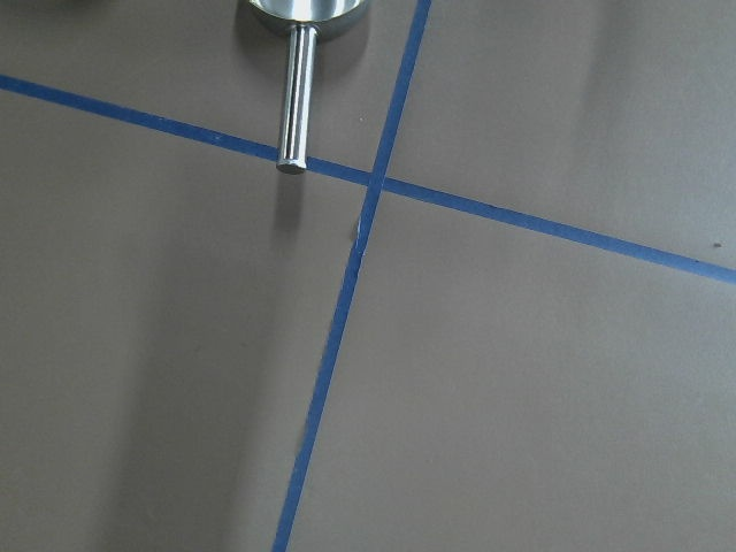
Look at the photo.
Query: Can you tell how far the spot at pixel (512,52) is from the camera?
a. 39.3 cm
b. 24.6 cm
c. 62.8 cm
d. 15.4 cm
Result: a
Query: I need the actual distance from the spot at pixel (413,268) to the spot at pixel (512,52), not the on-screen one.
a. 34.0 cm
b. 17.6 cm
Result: b
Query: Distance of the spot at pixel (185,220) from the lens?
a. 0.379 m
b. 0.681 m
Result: a
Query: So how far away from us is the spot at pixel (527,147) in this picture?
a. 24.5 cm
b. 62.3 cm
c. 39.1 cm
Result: c
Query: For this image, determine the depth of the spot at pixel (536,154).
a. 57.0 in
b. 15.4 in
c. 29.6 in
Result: b
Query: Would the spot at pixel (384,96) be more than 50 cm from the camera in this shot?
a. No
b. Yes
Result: a
